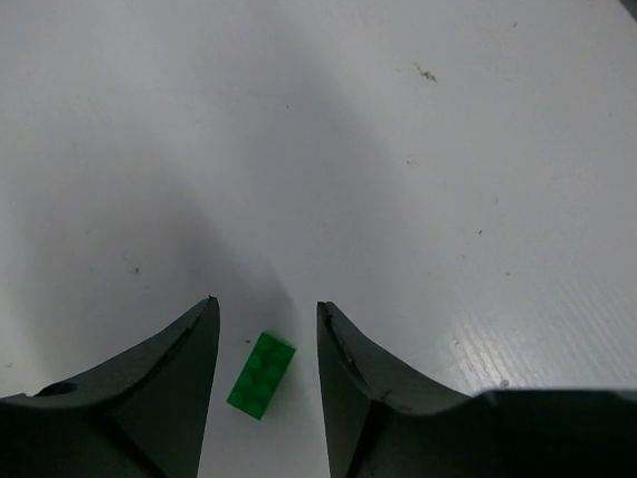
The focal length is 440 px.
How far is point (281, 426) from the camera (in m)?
0.177
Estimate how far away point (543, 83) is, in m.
0.186
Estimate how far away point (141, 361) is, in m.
0.091
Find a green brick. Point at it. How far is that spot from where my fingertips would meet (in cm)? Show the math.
Where the fingertips would meet: pixel (266, 310), depth ~ 14.9 cm
Green brick: pixel (268, 361), depth ~ 17.5 cm
Forward = object depth - fingertip depth = 17.5 - 14.9 = 2.6 cm
Right of the fingertips ~ 0.0 cm
Down from the fingertips ~ 2.3 cm
Total distance = sqrt(forward**2 + right**2 + down**2) = sqrt(2.6**2 + 0.0**2 + 2.3**2) = 3.5 cm
